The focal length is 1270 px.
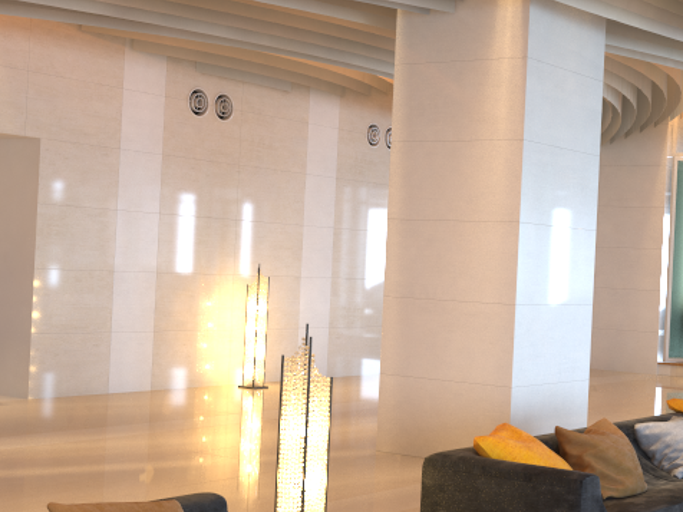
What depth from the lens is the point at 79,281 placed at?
13.5 meters

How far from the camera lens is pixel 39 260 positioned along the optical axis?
43.0ft

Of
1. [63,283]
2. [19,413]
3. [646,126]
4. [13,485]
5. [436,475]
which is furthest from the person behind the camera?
[646,126]

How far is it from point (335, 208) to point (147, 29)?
210 inches

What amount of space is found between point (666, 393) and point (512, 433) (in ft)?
33.3

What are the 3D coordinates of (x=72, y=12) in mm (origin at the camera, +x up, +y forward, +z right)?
(2137, 11494, -2337)

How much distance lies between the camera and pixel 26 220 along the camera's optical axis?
1316 cm

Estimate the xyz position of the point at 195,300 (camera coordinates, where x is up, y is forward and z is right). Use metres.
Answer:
(-0.51, 14.79, -1.64)

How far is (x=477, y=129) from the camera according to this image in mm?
9787

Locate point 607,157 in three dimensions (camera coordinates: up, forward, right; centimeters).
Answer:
(158, 1995, 423)

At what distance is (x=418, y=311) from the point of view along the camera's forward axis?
33.1 feet

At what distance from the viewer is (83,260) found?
13534mm

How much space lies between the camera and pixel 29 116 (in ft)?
42.5

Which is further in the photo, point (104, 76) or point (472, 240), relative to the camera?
point (104, 76)

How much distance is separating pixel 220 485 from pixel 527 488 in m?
3.17

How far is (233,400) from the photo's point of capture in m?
13.6

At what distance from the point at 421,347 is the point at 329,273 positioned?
21.8ft

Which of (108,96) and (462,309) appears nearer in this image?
(462,309)

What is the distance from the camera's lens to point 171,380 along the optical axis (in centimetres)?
1455

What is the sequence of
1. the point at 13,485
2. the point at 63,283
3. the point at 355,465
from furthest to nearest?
the point at 63,283 → the point at 355,465 → the point at 13,485

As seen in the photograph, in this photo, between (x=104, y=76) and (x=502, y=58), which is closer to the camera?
(x=502, y=58)

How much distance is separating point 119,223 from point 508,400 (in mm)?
5834

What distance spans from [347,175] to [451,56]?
6953 millimetres
